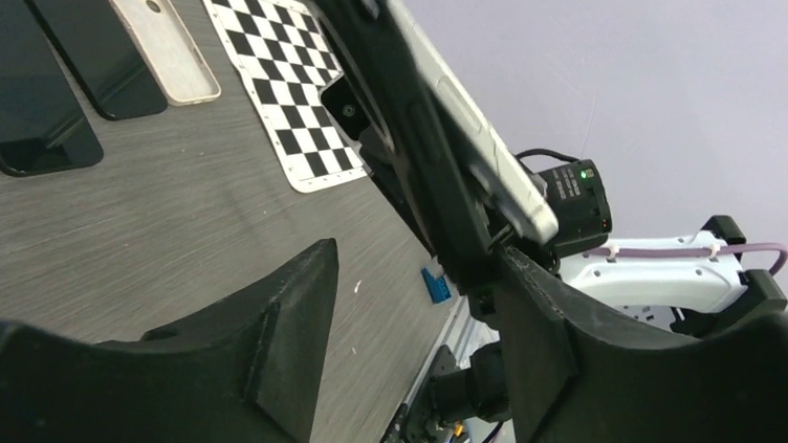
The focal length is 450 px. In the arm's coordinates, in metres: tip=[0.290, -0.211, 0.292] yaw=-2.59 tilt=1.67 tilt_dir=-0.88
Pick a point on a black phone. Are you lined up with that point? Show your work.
Black phone: at (39, 137)
Going straight down, the gripper lands at: (410, 249)
Error right in the image ≈ -0.105 m
Error up in the image ≈ 0.180 m
Image right, in the arm's axes = (cos(yaw), sin(yaw)) = (cos(-2.59), sin(-2.59)) = (-0.852, -0.524)
Image up, in the arm's axes = (-sin(yaw), cos(yaw)) = (0.524, -0.852)
Move = error right * image right + error up * image up = -0.105 * (-0.852, -0.524) + 0.180 * (0.524, -0.852) = (0.184, -0.098) m
Goal = tip + move = (0.290, -0.211) + (0.184, -0.098) = (0.474, -0.309) m
Length of the move = sqrt(0.184^2 + (-0.098)^2) = 0.208 m
Lined up (within 0.02 m)? 0.208 >= 0.02, so no
